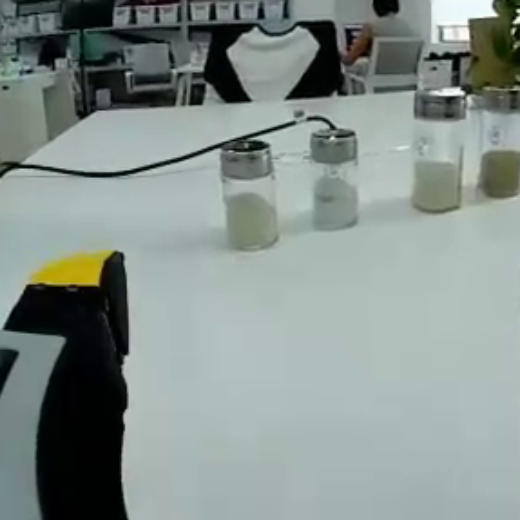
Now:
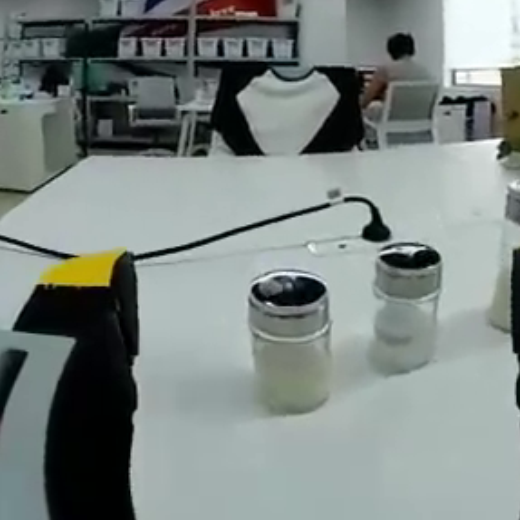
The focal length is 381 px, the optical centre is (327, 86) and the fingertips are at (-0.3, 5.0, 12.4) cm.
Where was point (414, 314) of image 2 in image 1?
[340, 178]
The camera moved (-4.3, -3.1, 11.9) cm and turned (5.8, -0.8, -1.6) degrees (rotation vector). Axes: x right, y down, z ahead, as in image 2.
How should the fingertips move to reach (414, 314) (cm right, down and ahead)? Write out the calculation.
In image 1: (340, 178)
Lens distortion: too large to triangulate
Depth ≈ 20.9 cm
Right of the camera ≈ 5.6 cm
Down from the camera ≈ 14.6 cm
Offset = (right, down, depth) - fingertips = (5.6, 14.6, 20.9) - (-0.3, 5.0, 12.4) = (5.9, 9.6, 8.5) cm
If I closed now, would that point be between the fingertips? no
